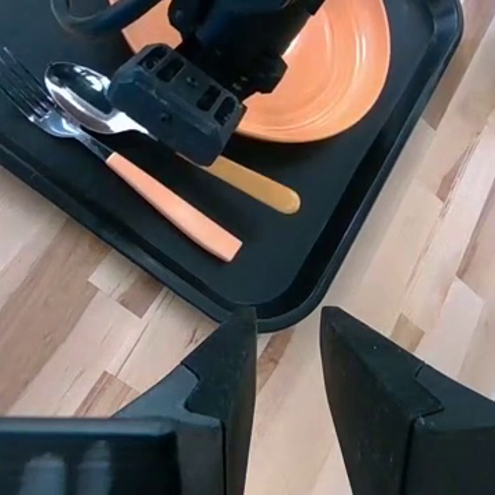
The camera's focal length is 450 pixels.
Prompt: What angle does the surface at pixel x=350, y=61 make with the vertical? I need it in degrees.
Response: 54 deg

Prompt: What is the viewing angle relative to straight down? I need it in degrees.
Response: 25 deg

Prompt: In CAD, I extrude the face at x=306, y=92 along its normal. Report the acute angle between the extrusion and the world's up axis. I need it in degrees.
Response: 6 deg

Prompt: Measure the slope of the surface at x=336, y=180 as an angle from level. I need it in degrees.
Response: 1 deg

